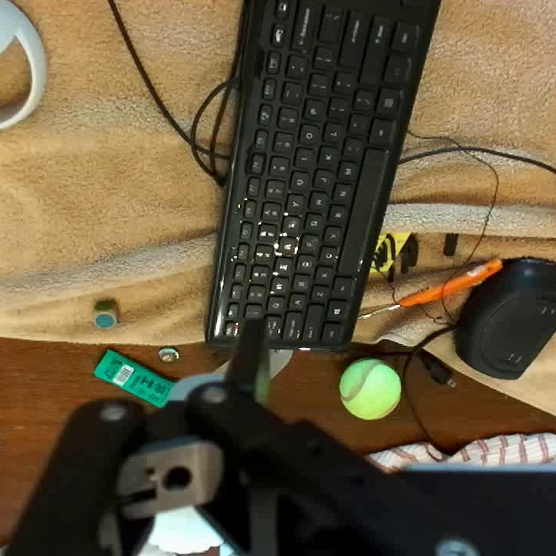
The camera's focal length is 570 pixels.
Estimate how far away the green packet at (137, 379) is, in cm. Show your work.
Actual size: about 7.5 cm
Endpoints: (100, 361), (168, 395)
Size in pixels = sqrt((168 - 100)^2 + (395 - 361)^2) = 76 px
Depth = focal length * actual size / size in pixels = 570 * 7.5 / 76 = 56.2 cm
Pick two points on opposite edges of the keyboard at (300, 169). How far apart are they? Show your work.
Actual size: about 13.4 cm
Endpoints: (233, 161), (392, 181)
Size in pixels = sqrt((392 - 233)^2 + (181 - 161)^2) = 160 px
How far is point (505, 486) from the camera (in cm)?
9.2
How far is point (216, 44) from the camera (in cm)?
43.0
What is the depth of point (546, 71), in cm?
48.5
